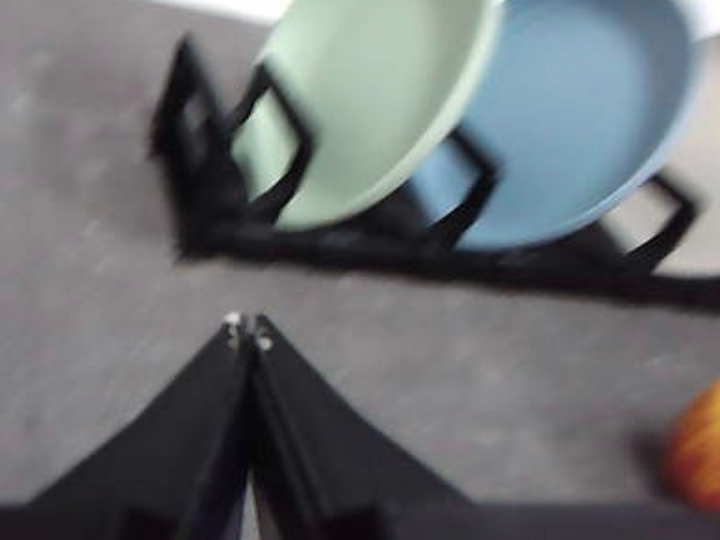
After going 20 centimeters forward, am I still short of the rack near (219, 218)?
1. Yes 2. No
1
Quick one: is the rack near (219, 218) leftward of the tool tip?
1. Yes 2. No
1
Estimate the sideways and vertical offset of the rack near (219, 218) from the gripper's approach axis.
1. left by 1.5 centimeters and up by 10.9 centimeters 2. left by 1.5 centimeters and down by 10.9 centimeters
2
